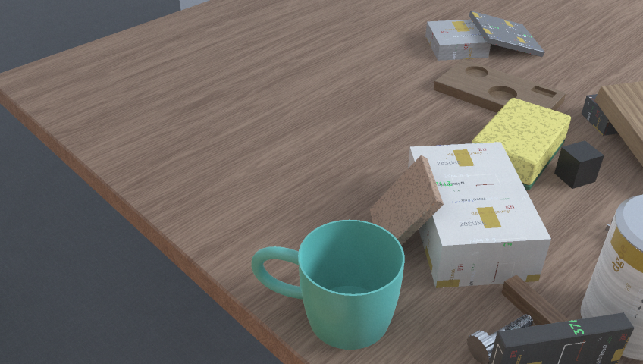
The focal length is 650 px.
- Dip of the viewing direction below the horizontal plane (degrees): 39 deg
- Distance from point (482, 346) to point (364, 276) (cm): 11.3 centimetres
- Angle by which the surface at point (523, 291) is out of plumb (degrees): 89 deg
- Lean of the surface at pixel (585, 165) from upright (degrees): 0 deg
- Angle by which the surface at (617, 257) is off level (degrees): 90 deg
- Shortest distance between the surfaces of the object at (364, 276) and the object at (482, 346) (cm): 5.8 centimetres
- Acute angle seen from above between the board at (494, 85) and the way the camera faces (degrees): 51 deg
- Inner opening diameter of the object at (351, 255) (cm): 7.6 centimetres
